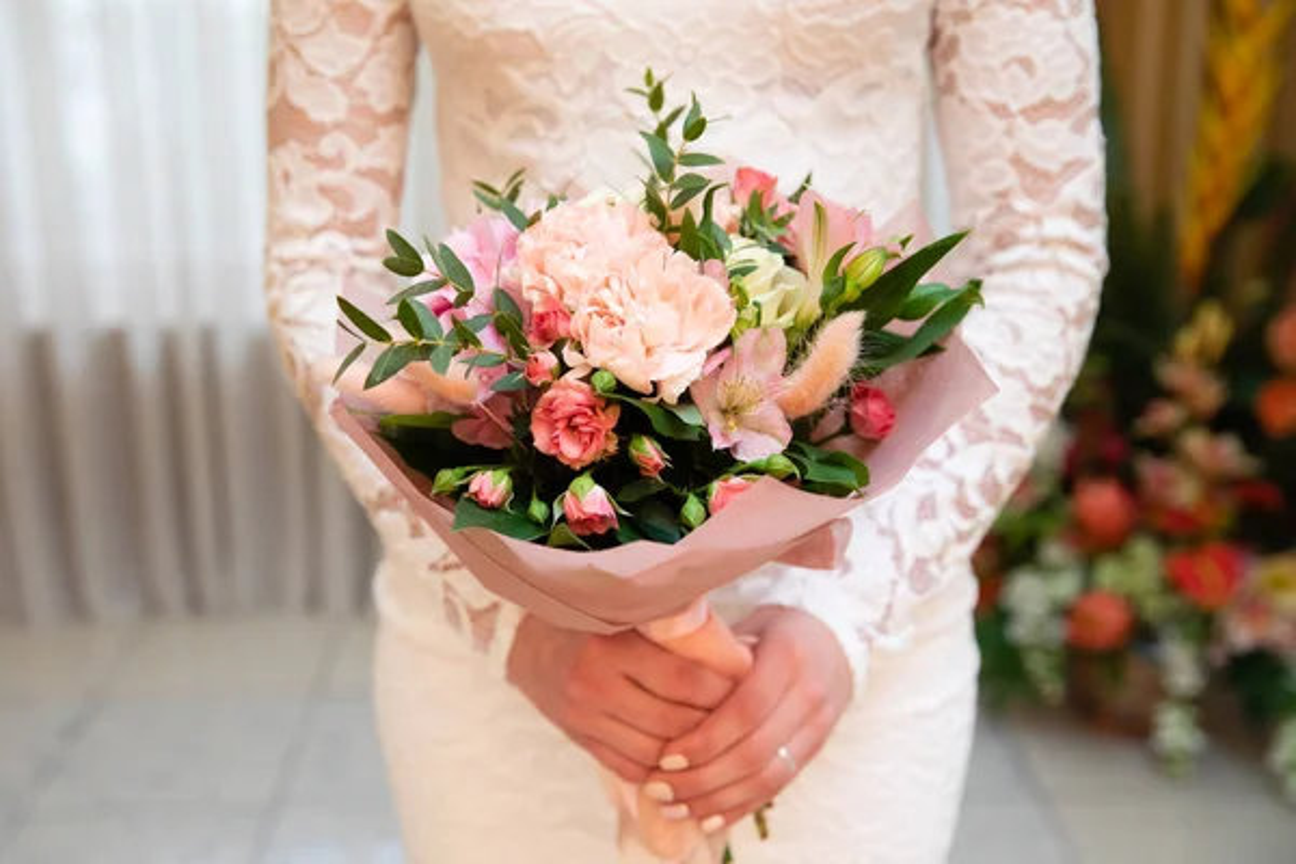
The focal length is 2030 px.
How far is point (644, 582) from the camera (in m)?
0.927
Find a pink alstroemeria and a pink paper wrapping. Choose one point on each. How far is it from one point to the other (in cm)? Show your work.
Pink alstroemeria: at (824, 245), depth ≈ 97.0 cm
Pink paper wrapping: at (707, 547), depth ≈ 92.0 cm
Offset across the image ≈ 15.3 cm
Depth offset = 97.0 − 92.0 = 5.0 cm
Straight-line distance = √(offset across the image² + depth offset²) = √(15.3² + 5.0²) = 16.1 cm
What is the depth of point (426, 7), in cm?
119.4
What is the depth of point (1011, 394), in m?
1.178
